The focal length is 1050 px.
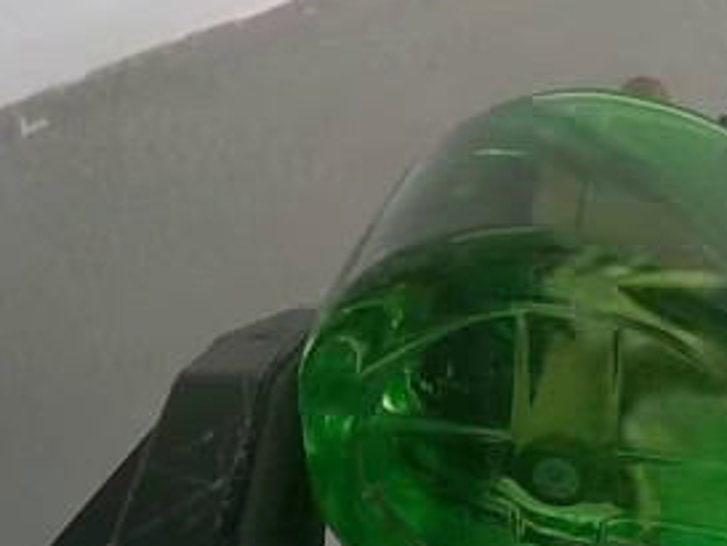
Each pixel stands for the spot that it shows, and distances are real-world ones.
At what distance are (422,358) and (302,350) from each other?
0.039 ft

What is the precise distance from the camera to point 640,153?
0.290ft

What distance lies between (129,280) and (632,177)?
601 millimetres

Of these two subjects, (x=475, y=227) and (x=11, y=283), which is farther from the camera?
(x=11, y=283)

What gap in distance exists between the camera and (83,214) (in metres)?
0.64

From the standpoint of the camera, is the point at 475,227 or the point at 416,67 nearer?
the point at 475,227

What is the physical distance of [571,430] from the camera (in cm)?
7.6

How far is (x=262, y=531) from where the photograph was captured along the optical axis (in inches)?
2.86

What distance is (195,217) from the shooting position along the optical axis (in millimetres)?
657

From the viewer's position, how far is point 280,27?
2.062 feet

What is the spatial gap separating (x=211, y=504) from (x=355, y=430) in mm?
15

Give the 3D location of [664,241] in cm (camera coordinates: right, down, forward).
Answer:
(2.1, -0.2, 7.4)

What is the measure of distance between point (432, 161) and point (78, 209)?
574 millimetres

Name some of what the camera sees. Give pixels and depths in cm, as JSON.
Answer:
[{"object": "green liquid bottle", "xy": [571, 392], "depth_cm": 7.5}]

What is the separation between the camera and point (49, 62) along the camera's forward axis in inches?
22.96

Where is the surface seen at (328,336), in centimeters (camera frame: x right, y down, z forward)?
(-0.3, 0.5, 8.0)

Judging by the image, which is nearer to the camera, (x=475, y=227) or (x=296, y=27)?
(x=475, y=227)

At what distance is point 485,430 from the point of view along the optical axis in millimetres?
78
